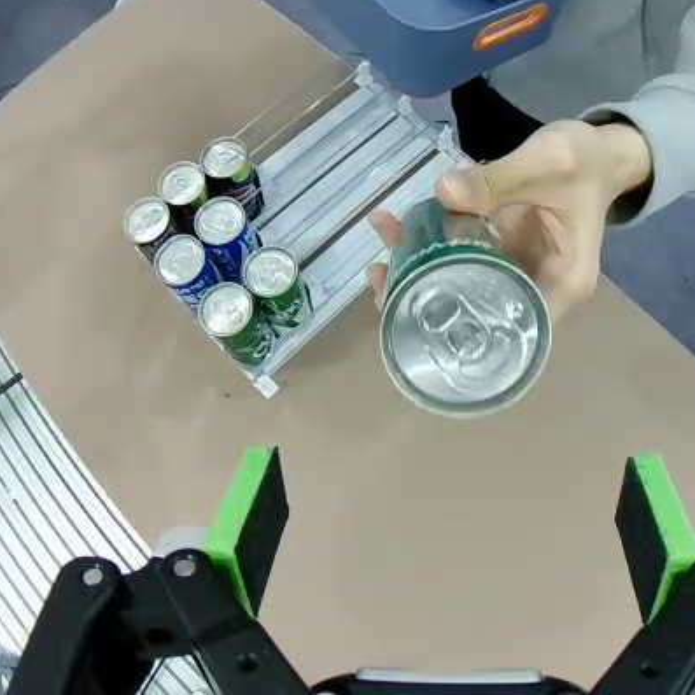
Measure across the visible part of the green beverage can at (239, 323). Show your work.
Actual span ≈ 4.4 cm
Opposite edges: (218, 340), (256, 311)
Apparent span = √((256 - 218)² + (340 - 311)²) = 48 px
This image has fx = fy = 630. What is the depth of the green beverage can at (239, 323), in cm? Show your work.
Depth = focal length × actual span / apparent span = 630 × 4.4 / 48 = 57.8 cm
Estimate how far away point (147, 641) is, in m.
0.086
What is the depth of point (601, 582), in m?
0.619
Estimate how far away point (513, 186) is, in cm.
29.6
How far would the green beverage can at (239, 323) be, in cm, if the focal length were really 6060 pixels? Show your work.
Depth = focal length × actual span / apparent span = 6060 × 4.4 / 48 = 555.5 cm
